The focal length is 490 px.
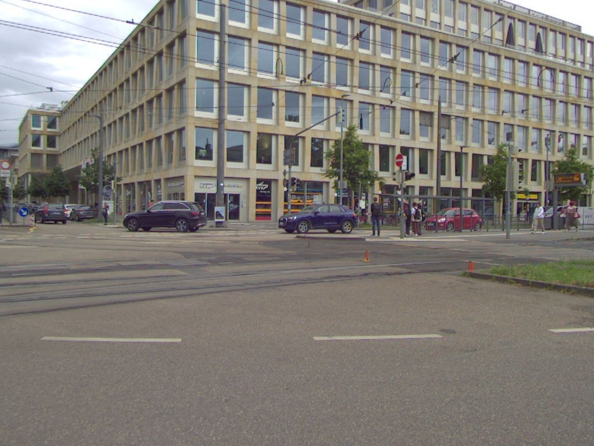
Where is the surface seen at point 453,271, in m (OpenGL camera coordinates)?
(3.33, -0.98, -11.05)

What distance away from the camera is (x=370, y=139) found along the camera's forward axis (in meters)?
48.2

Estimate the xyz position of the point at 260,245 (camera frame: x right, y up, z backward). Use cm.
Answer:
(-127, -71, -1674)

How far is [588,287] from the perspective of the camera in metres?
8.99

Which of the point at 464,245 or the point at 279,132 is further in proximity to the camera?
the point at 279,132

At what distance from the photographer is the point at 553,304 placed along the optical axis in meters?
7.78

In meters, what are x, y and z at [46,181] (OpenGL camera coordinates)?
(-29.32, 4.64, -54.93)

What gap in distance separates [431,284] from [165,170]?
35.3 metres

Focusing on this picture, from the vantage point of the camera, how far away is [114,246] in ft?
50.1

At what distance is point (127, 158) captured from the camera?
51126mm

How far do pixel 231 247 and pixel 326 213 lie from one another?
11643 millimetres

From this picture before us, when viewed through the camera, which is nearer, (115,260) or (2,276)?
(2,276)

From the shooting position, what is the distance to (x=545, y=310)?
7383 millimetres

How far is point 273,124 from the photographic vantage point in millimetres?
41883

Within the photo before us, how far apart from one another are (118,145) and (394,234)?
4027cm

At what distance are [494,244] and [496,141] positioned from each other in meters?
32.8

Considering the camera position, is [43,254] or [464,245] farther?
[464,245]

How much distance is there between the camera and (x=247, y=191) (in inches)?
1599

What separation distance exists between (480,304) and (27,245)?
12.7 meters

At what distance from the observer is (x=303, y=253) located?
14.2 metres

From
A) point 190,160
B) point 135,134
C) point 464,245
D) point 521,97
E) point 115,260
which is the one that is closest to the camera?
point 115,260

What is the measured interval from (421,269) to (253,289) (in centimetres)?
487

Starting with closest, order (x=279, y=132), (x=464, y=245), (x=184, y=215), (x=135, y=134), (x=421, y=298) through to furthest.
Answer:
1. (x=421, y=298)
2. (x=464, y=245)
3. (x=184, y=215)
4. (x=279, y=132)
5. (x=135, y=134)
